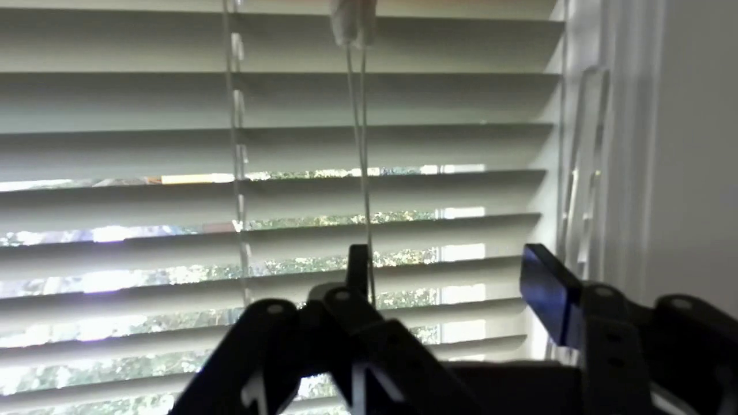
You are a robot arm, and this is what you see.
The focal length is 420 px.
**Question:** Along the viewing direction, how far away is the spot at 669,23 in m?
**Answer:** 0.159

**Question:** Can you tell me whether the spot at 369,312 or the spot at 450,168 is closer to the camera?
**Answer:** spot at 369,312

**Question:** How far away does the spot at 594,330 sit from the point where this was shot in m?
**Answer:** 0.097

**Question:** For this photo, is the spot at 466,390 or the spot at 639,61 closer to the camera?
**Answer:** spot at 466,390

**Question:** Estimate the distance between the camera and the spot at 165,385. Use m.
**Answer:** 0.183

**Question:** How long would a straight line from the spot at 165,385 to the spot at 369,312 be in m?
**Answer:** 0.124

